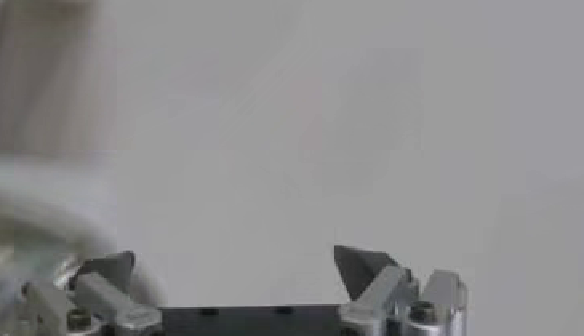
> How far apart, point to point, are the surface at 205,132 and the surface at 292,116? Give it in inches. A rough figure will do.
6 in
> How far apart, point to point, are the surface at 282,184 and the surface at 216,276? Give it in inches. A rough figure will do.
6 in
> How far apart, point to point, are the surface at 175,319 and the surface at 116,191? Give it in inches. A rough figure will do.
26 in
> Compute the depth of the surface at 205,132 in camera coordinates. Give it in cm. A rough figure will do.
64 cm
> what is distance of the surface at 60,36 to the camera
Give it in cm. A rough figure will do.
96 cm
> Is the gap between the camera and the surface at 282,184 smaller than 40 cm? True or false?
False
